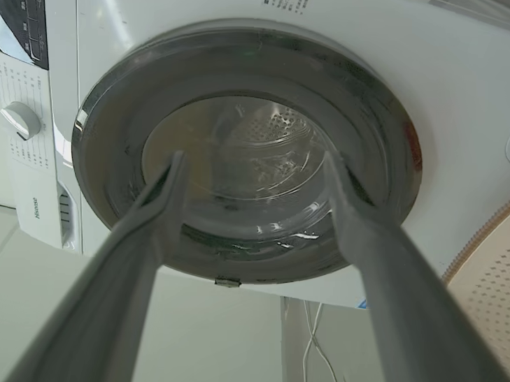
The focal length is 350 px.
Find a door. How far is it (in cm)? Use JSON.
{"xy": [239, 54], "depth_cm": 37.0}
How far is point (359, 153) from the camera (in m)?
0.458
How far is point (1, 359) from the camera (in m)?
1.016
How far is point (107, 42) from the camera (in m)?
0.421
